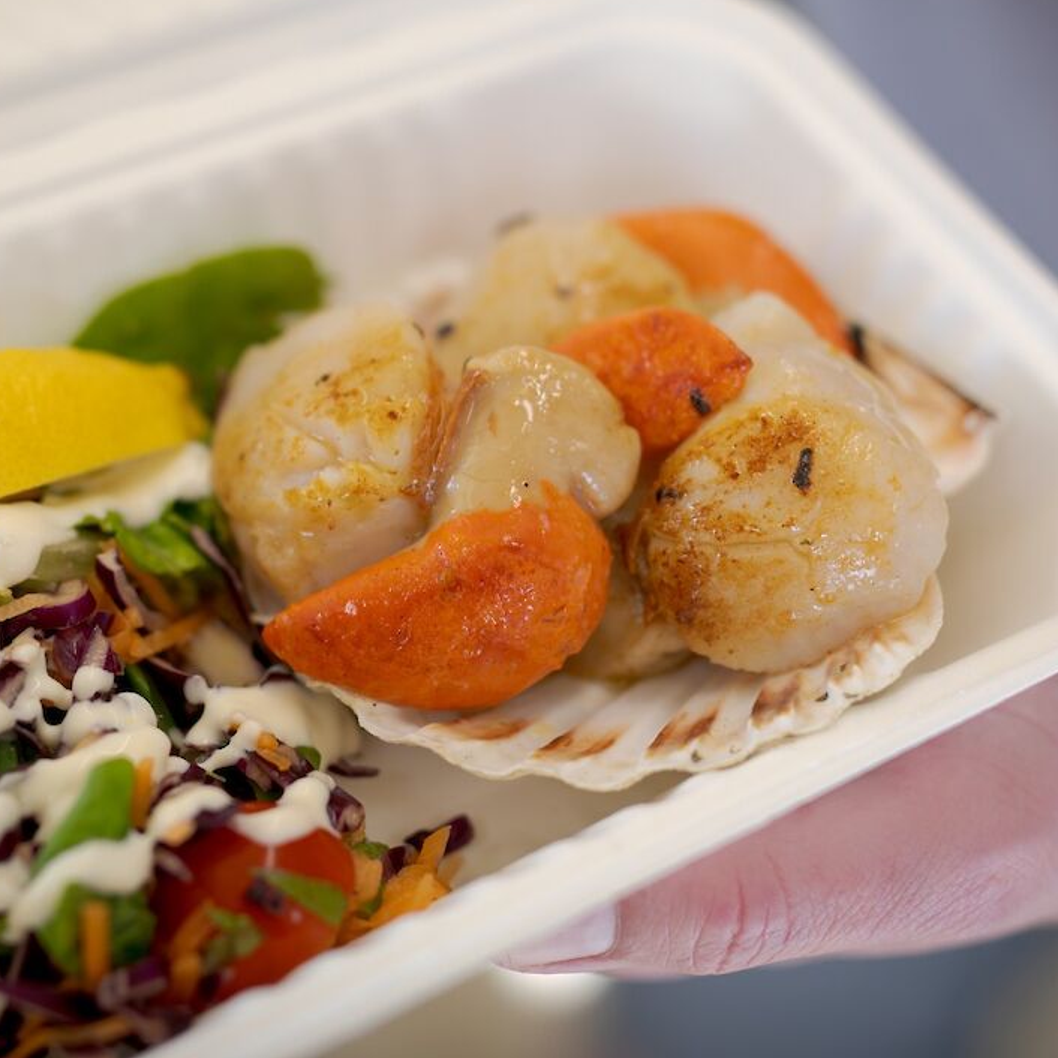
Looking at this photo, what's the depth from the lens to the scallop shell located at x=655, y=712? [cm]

Approximately 27.6 cm.

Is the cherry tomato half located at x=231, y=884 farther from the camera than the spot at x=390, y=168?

No.

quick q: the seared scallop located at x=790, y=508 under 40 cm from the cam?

Yes.

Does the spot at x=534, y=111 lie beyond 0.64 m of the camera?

No.

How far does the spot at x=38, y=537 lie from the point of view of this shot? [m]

Approximately 0.266 m.

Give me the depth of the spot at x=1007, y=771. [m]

Approximately 0.291 m.

